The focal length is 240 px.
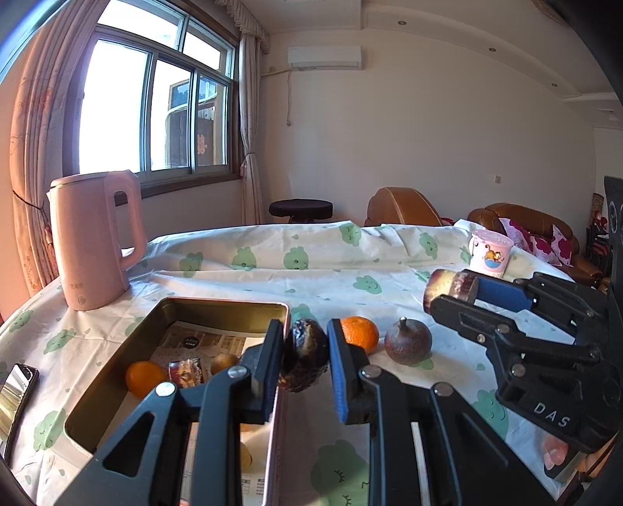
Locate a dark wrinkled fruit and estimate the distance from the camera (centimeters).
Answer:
[305,364], 10.3 centimeters

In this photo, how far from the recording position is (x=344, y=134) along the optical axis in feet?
7.264

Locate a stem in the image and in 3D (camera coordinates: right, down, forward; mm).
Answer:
(403, 324), at (91, 53, 204)

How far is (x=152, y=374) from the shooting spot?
0.156 metres

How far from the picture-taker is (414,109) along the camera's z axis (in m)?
1.939

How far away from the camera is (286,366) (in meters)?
0.108

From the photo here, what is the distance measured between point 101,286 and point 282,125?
2.543m

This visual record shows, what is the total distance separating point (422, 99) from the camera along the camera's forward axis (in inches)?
73.62

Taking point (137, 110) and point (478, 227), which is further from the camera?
point (137, 110)

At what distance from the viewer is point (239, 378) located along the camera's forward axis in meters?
0.073

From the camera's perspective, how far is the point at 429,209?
1.294m

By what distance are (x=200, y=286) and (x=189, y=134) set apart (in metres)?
1.721

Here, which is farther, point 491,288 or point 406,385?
point 491,288

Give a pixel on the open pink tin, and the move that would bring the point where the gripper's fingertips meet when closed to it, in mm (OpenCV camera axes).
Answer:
(218, 306), offset (-93, 8, 114)

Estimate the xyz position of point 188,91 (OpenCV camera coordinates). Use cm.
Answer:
(-92.4, -138.7, 134.0)

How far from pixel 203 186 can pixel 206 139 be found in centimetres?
51.1

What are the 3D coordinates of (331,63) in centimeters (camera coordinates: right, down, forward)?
(28.3, -214.4, 182.6)

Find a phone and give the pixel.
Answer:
(16, 397)

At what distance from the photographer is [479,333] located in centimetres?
9.4

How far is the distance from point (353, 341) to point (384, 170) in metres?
2.475

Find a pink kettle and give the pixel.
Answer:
(94, 241)

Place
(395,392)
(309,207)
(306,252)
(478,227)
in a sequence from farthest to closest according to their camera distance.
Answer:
1. (309,207)
2. (478,227)
3. (306,252)
4. (395,392)
